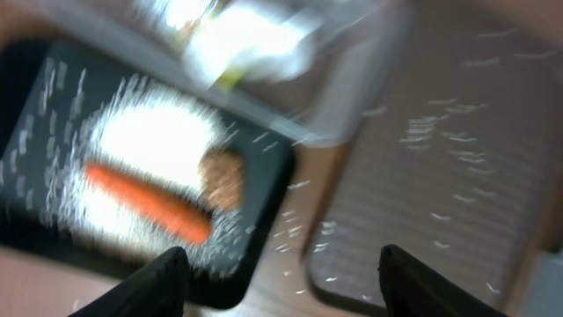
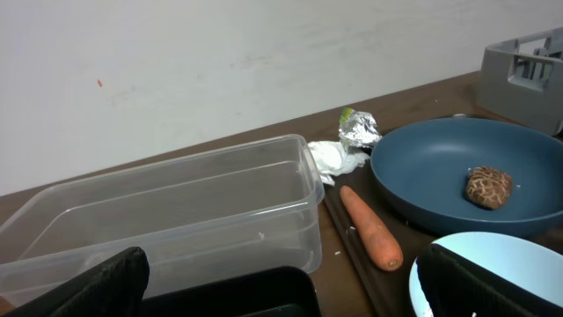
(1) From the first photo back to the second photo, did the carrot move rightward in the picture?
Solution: yes
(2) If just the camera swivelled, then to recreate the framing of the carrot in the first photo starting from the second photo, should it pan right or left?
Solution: right
